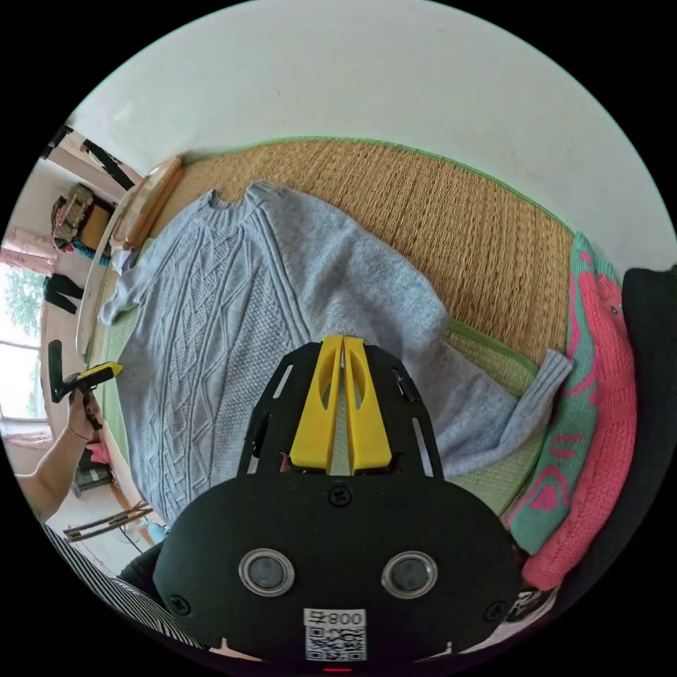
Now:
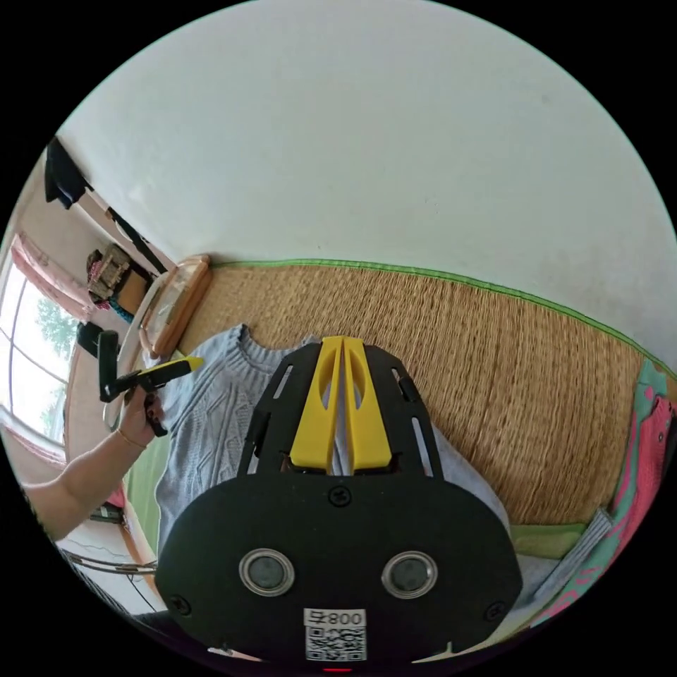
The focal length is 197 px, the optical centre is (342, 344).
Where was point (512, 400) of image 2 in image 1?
[427, 212]
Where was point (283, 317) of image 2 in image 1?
[248, 177]
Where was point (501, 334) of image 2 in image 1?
[421, 175]
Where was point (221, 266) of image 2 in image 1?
[193, 163]
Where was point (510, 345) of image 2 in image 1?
[427, 181]
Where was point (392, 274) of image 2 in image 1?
[338, 142]
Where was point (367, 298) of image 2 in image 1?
[317, 155]
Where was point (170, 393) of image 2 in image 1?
[141, 272]
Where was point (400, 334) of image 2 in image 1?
[338, 172]
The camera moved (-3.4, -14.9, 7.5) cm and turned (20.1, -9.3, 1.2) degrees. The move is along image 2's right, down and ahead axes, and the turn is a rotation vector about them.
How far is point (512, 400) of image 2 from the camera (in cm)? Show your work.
Same point in image 1: (427, 212)
Lens distortion: too large to triangulate
Estimated depth: about 15.4 cm
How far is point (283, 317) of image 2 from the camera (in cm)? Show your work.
Same point in image 1: (248, 177)
Lens distortion: too large to triangulate
Estimated depth: about 30.0 cm
